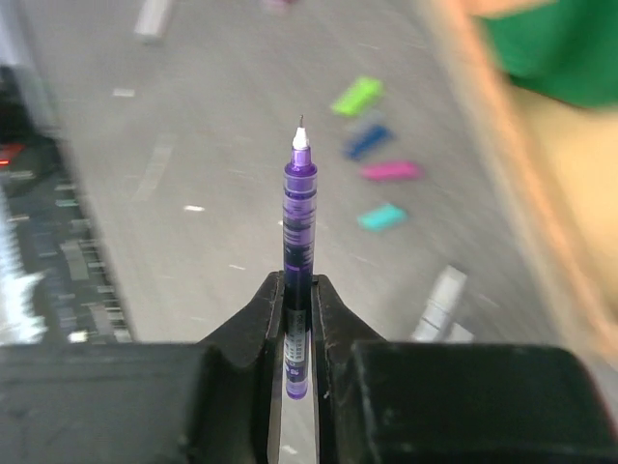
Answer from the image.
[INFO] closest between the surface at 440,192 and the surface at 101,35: surface at 440,192
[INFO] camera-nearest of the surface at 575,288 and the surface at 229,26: surface at 575,288
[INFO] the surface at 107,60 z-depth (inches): 18.4
